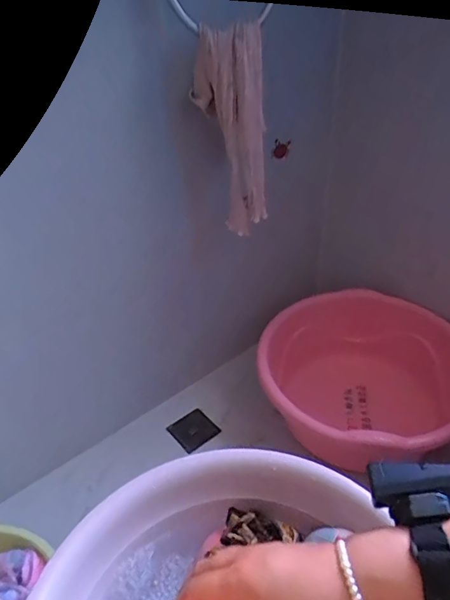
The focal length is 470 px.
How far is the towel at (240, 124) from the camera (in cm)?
82.8
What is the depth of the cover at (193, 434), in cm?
114.6
